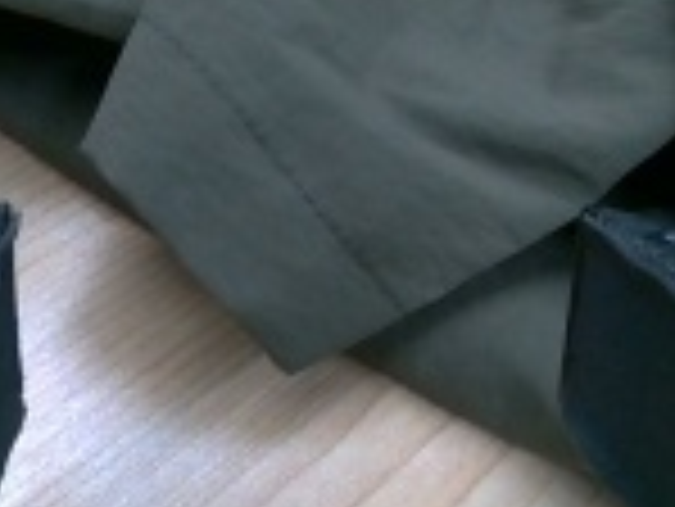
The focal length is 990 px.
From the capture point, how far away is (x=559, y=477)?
0.16 m

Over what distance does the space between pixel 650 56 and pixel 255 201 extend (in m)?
0.06

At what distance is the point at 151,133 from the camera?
12.6cm

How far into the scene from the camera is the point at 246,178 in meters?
0.13

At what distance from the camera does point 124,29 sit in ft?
0.46

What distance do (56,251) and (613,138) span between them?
0.283ft

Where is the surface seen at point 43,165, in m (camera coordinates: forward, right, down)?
(0.161, -0.050, -0.015)

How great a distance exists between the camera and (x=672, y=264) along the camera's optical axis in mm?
79

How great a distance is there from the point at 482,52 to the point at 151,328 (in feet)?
0.22

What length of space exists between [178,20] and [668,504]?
87mm

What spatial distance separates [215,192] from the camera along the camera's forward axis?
5.04 inches

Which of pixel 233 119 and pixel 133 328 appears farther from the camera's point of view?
pixel 133 328

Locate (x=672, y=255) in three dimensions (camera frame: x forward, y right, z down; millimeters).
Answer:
(81, 26, 0)

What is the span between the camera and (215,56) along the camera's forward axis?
13.0 cm

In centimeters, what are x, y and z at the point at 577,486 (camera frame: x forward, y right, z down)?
(15.8, 3.6, 3.6)

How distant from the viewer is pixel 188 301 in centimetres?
15.7

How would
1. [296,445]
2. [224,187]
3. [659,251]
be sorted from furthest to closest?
[296,445] > [224,187] > [659,251]

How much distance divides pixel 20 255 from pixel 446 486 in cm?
7.5

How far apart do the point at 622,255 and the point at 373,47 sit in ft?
0.23

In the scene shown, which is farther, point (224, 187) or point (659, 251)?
point (224, 187)

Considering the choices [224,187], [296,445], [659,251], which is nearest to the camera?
[659,251]

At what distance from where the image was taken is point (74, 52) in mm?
158

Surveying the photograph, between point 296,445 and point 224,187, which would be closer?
point 224,187
